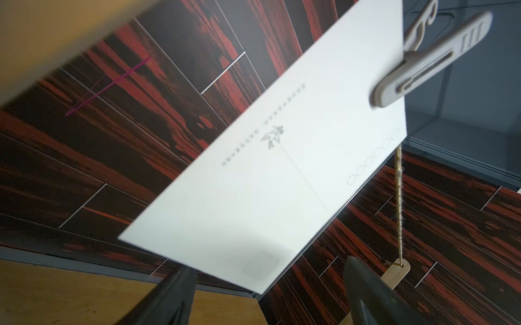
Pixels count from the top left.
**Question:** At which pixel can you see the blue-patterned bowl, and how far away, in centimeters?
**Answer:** Not in the image.

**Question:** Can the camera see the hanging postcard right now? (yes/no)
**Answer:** Yes.

